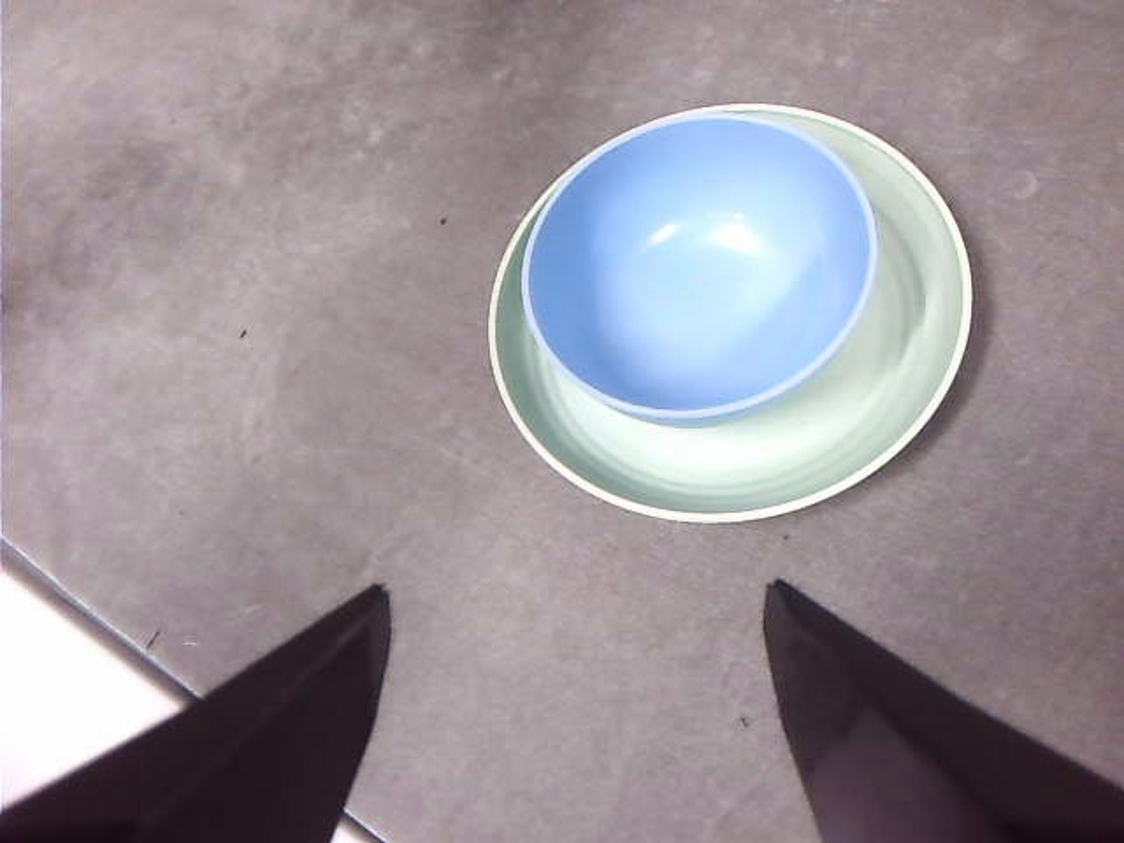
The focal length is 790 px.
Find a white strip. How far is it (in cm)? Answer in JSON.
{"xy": [53, 685], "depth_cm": 36.7}
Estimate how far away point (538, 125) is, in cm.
43.1
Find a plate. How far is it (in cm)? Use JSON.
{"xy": [826, 439], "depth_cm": 32.3}
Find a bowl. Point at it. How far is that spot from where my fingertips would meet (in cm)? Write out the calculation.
Where the fingertips would meet: pixel (582, 609), depth: about 12.3 cm
Bowl: pixel (699, 264), depth: about 37.1 cm
Ahead = object depth - fingertip depth = 37.1 - 12.3 = 24.8 cm
Right of the fingertips: about 5.7 cm
Down from the fingertips: about -10.2 cm
Total distance = sqrt(ahead^2 + right^2 + down^2) = sqrt(24.8^2 + 5.7^2 + (-10.2)^2) = 27.4 cm
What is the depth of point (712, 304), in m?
0.362
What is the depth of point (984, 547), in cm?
29.8
